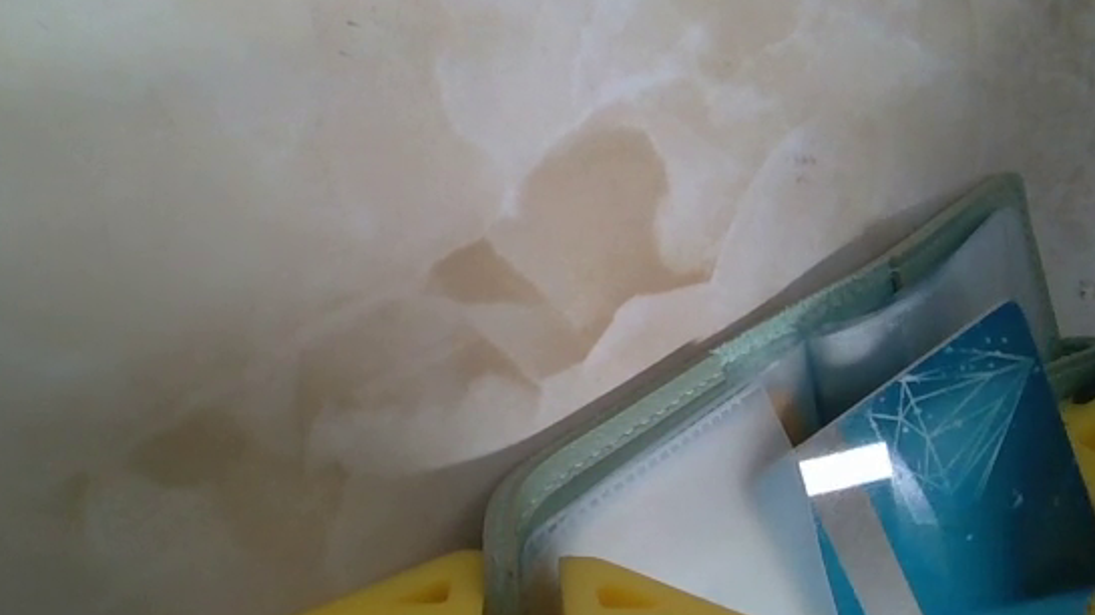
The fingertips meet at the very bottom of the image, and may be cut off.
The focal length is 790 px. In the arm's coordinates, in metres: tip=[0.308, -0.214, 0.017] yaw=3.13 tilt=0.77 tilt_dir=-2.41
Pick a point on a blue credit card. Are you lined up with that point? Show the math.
Blue credit card: at (959, 529)
Going straight down, the gripper lands at: (526, 594)
Gap right in the image ≈ 0.074 m
Gap up in the image ≈ 0.001 m
Image right, in the arm's axes = (cos(yaw), sin(yaw)) = (cos(3.13), sin(3.13)) = (-1.000, 0.012)
Image up, in the arm's axes = (-sin(yaw), cos(yaw)) = (-0.012, -1.000)
Move = gap right · image right + gap up · image up = 0.074 · (-1.000, 0.012) + 0.001 · (-0.012, -1.000) = (-0.074, 0.000) m
Target = tip + move = (0.308, -0.214) + (-0.074, 0.000) = (0.234, -0.214) m
Distance to move = √((-0.074)² + 0.000²) = 0.074 m
Lined up (within 0.02 m)? 0.074 ≥ 0.02, so no
